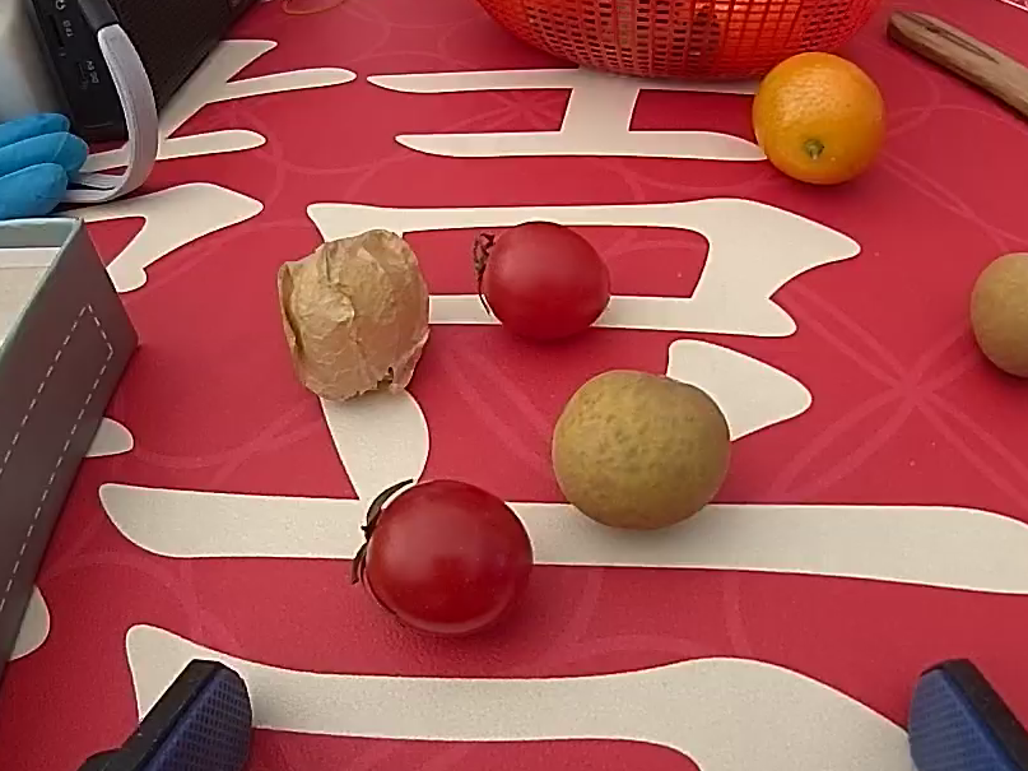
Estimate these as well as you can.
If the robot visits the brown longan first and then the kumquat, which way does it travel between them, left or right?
Right

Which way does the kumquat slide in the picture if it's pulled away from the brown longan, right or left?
Right

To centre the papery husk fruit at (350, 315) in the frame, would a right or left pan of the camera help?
Left

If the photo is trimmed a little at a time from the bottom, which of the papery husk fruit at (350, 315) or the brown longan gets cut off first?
The brown longan

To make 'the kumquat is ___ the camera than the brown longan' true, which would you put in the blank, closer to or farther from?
Farther from

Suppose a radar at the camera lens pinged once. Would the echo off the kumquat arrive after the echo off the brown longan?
Yes

